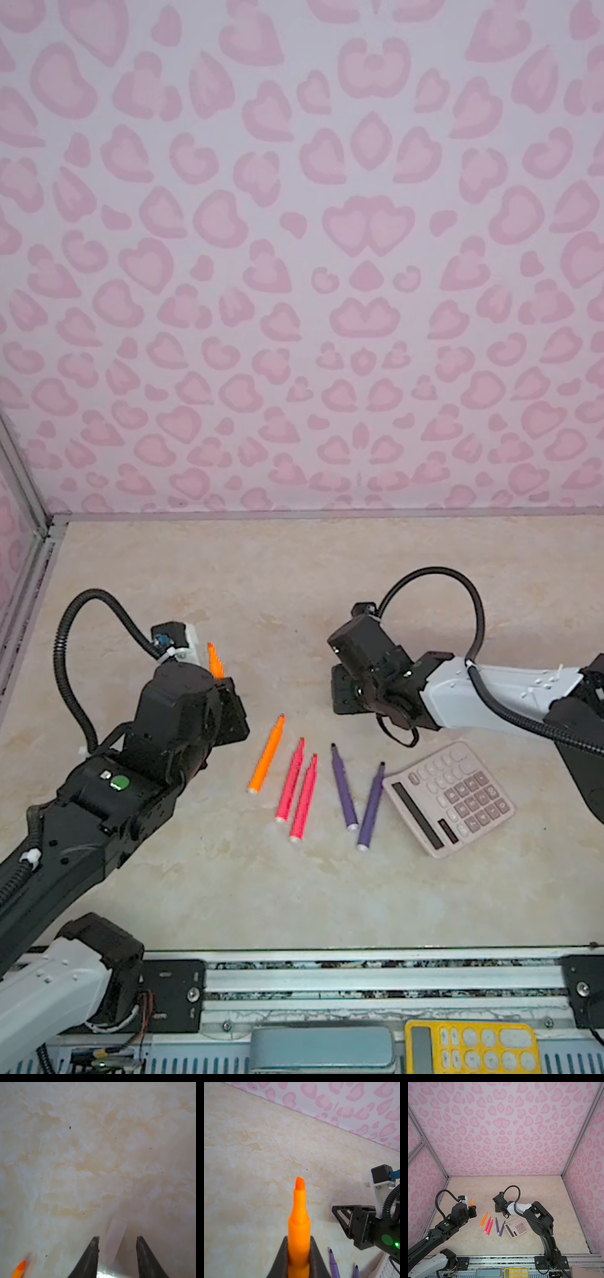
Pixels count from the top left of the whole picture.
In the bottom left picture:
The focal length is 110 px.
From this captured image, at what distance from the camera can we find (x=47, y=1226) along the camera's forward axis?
139 millimetres

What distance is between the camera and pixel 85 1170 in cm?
13.3

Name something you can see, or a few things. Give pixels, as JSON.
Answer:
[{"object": "clear pen cap", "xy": [114, 1241]}]

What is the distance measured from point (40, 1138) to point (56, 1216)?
100 mm

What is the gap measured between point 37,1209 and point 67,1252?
0.199 ft

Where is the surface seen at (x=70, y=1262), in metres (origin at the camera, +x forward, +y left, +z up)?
(0.122, 0.028, -0.082)

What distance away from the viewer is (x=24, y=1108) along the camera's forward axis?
0.18m

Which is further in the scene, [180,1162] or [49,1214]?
[49,1214]

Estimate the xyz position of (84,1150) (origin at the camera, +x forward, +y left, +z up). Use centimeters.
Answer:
(13.8, 1.5, 3.4)

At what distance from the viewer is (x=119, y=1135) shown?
0.407 feet

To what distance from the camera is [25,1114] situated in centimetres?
18.2

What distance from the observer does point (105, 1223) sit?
0.12 m

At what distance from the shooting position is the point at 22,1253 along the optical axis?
0.477 ft

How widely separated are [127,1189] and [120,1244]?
0.167ft

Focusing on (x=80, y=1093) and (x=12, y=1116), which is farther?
(x=12, y=1116)

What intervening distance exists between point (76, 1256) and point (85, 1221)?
35mm

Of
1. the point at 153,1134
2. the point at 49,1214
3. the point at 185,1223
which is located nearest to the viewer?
the point at 185,1223

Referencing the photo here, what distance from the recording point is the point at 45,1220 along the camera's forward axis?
0.14 meters
